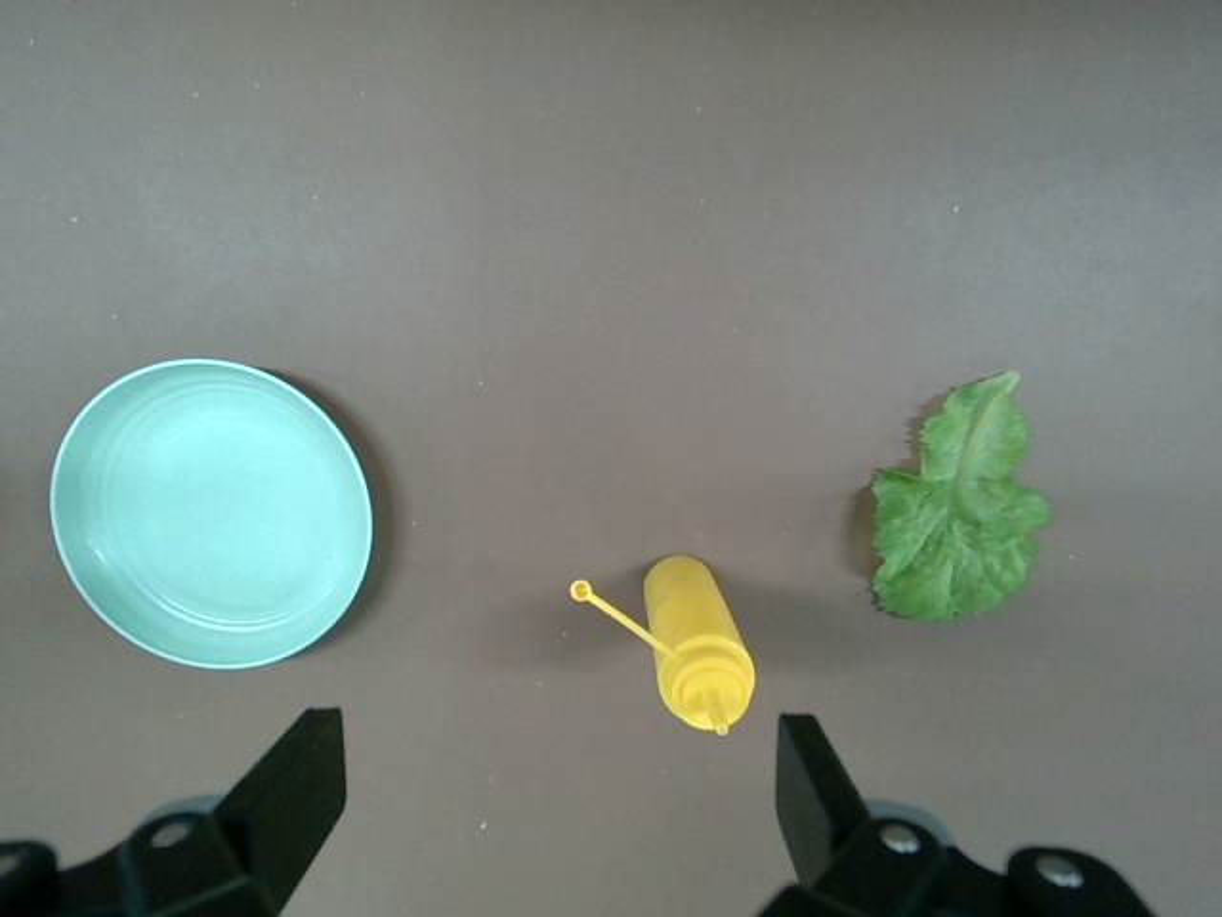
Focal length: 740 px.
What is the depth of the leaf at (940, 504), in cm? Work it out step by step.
True size ~ 9.1 cm
Opposite edges: (876, 519), (1021, 486)
Apparent size = sqrt((1021 - 876)**2 + (519 - 486)**2) = 149 px
Distance from the camera = focal length * true size / apparent size = 740 * 9.1 / 149 = 45.2 cm
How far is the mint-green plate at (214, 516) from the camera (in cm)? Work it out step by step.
True size ~ 19.9 cm
Opposite edges: (52, 513), (371, 513)
Apparent size = 371 - 52 = 319 px
Distance from the camera = focal length * true size / apparent size = 740 * 19.9 / 319 = 46.2 cm
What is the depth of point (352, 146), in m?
0.445
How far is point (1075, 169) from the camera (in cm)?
45.2
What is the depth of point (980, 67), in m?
0.442
